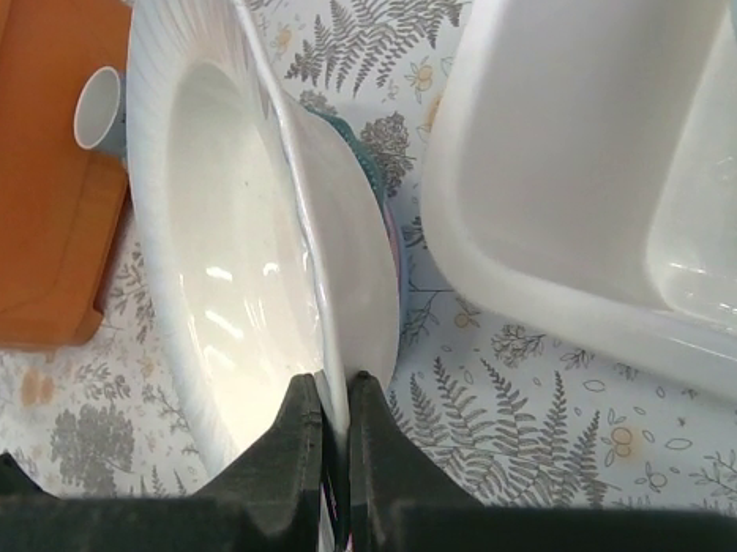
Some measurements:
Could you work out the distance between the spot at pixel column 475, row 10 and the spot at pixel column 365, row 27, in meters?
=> 0.290
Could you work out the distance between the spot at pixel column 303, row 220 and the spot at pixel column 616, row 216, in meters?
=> 0.182
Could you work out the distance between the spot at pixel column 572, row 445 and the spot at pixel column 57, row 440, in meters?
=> 0.527
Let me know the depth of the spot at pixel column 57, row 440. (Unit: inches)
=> 24.2
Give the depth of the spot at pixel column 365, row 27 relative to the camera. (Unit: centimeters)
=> 45.4
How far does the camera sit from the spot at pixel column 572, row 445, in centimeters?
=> 30.7
